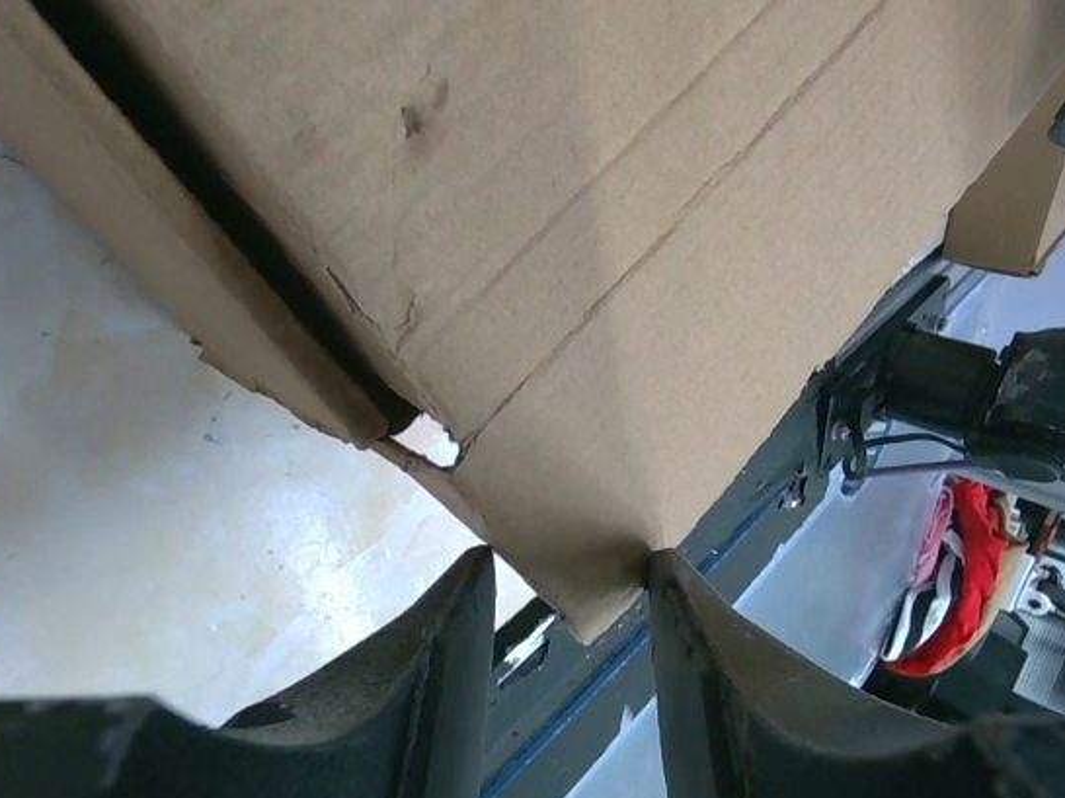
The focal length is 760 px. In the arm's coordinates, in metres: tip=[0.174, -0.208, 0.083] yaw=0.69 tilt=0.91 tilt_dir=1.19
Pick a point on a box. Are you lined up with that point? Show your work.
Box: at (586, 229)
Where the gripper would land if lowered straight down: (580, 567)
Gap right in the image ~ -0.006 m
Gap up in the image ~ 0.066 m
Image right, in the arm's axes = (cos(yaw), sin(yaw)) = (cos(0.69), sin(0.69)) = (0.771, 0.637)
Image up, in the arm's axes = (-sin(yaw), cos(yaw)) = (-0.637, 0.771)
Move = gap right * image right + gap up * image up = -0.006 * (0.771, 0.637) + 0.066 * (-0.637, 0.771) = (-0.047, 0.047) m
Target = tip + move = (0.174, -0.208) + (-0.047, 0.047) = (0.127, -0.161) m
Distance to move = sqrt((-0.047)**2 + 0.047**2) = 0.066 m
Lined up (within 0.02 m)? 0.066 >= 0.02, so no
